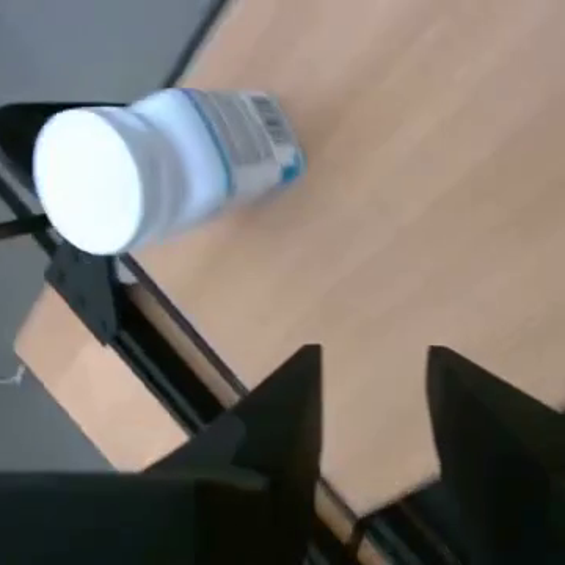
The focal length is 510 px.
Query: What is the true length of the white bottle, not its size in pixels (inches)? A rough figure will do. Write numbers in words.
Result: four inches
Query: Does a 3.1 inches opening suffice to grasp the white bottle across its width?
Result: yes
